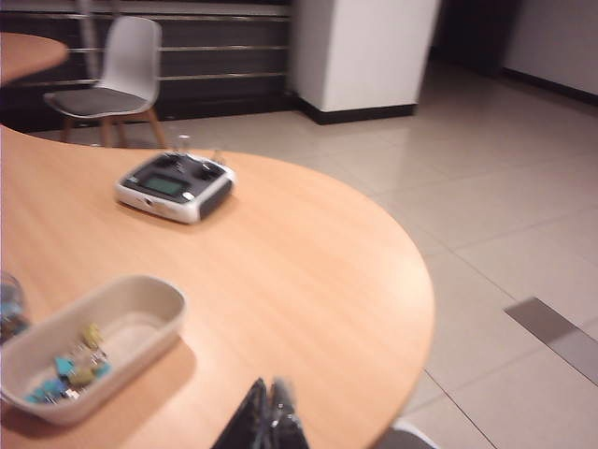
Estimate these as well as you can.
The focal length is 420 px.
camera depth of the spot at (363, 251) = 69 centimeters
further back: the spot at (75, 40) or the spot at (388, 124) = The spot at (388, 124)
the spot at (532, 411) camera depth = 137 centimeters
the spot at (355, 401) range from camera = 45 centimeters
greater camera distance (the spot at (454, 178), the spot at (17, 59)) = The spot at (454, 178)
